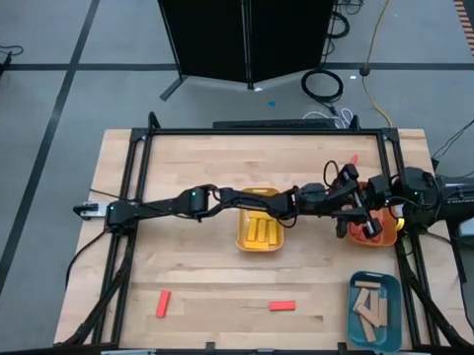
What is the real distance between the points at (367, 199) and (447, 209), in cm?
27.9
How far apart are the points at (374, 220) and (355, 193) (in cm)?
8.7
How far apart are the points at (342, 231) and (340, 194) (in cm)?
17.6
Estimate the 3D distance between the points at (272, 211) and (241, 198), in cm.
10.5
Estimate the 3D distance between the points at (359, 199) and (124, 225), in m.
0.658
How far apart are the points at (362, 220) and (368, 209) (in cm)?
3.1
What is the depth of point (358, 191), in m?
0.759
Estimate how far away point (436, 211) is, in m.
0.875
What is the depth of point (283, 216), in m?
0.920
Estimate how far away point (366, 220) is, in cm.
72.8
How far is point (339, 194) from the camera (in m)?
0.748
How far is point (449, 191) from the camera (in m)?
0.764
